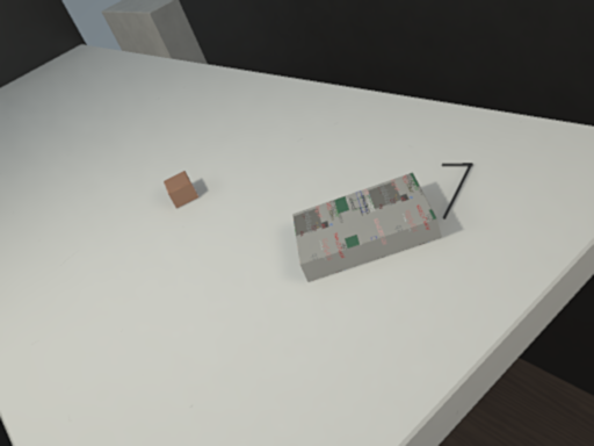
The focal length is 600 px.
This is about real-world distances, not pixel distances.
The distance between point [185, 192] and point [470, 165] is 301mm.
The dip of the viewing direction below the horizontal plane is 33 deg.
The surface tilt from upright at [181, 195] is 1 deg.
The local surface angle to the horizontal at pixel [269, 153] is 0 deg.
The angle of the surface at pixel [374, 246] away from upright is 1 deg.
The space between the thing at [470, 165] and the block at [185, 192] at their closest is 266mm.
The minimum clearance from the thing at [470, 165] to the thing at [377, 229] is 7mm.
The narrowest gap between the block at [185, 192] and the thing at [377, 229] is 164mm.
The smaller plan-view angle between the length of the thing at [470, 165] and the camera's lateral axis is 61 deg.
